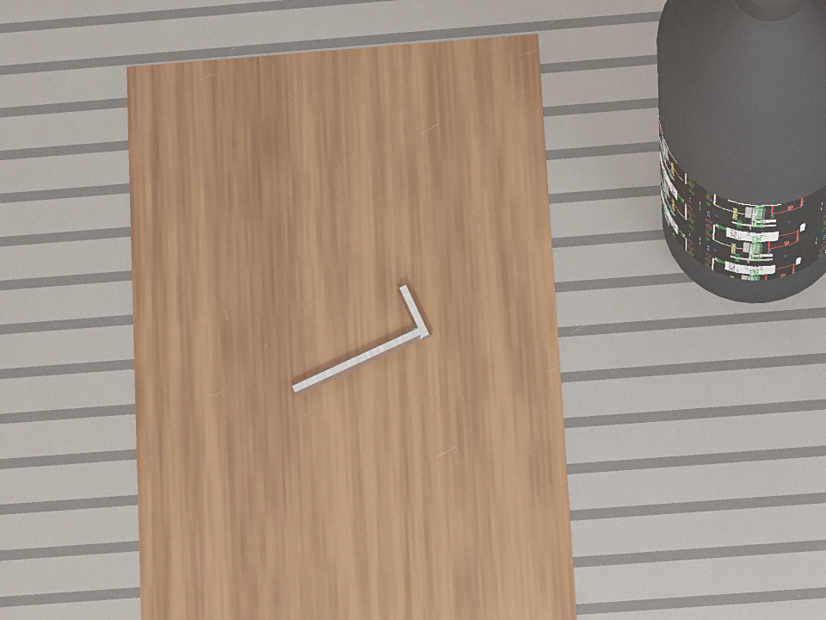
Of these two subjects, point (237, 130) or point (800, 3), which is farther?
point (237, 130)

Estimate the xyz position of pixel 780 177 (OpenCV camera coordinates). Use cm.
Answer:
(15.0, -5.4, 120.9)

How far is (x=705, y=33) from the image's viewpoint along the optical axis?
1.149 m

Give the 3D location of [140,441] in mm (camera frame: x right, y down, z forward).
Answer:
(-129, 62, 1402)

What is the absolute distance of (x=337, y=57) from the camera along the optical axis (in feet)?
4.739

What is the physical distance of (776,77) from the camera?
114.3 cm

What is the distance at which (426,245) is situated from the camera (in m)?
1.415

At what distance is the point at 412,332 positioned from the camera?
139.8cm

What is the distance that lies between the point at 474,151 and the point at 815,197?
8.86 inches

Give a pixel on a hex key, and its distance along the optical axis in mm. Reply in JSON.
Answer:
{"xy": [375, 351], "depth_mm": 1397}

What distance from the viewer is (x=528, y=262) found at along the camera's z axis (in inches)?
55.44

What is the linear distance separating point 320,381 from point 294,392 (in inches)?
0.52

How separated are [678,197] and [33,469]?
1.113ft

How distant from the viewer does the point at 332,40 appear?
144.8 cm

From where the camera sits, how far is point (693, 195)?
126.9cm

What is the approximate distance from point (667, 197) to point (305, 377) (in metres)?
0.199

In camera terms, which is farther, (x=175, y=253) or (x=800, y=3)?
(x=175, y=253)

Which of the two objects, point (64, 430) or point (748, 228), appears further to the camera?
point (64, 430)
